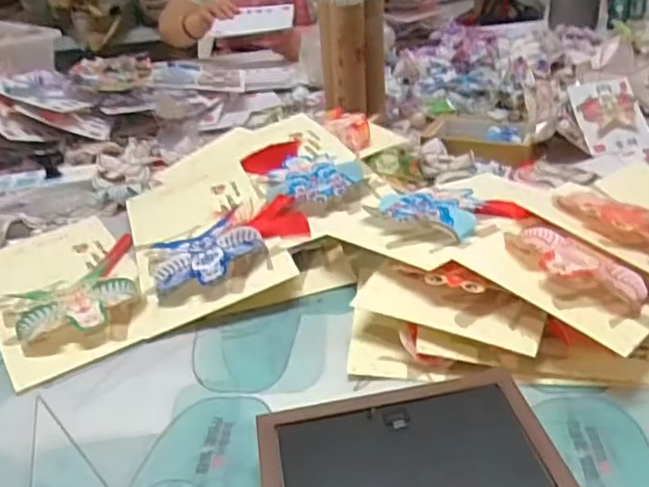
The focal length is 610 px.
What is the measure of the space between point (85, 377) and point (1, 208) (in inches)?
18.12

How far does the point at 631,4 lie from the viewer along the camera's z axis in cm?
178.3

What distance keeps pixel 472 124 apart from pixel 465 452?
0.751 meters

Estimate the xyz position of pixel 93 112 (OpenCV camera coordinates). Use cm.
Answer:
(-43.3, -24.5, 113.5)

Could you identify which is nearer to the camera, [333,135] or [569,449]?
[569,449]

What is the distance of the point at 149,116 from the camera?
1188 mm

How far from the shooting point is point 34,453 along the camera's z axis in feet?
1.664

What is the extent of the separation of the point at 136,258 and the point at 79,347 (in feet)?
0.565

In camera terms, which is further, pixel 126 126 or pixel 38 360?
pixel 126 126

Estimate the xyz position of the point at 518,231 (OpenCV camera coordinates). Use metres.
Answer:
(0.205, -0.013, 0.639)

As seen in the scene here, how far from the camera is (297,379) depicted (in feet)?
1.855

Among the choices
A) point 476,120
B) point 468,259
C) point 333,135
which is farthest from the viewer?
point 476,120

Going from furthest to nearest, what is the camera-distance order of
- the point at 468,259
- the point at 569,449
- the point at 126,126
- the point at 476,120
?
1. the point at 126,126
2. the point at 476,120
3. the point at 468,259
4. the point at 569,449

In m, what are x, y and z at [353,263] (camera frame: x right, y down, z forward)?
(0.034, 0.024, 0.710)

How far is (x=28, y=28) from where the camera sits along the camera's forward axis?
5.692 ft

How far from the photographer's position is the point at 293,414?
464 mm

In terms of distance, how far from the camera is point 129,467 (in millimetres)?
487

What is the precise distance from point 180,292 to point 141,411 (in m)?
0.170

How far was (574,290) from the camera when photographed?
1.815ft

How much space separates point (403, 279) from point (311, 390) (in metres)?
0.149

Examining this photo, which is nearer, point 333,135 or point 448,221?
point 448,221

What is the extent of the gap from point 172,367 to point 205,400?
0.195ft

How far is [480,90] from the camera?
4.049ft
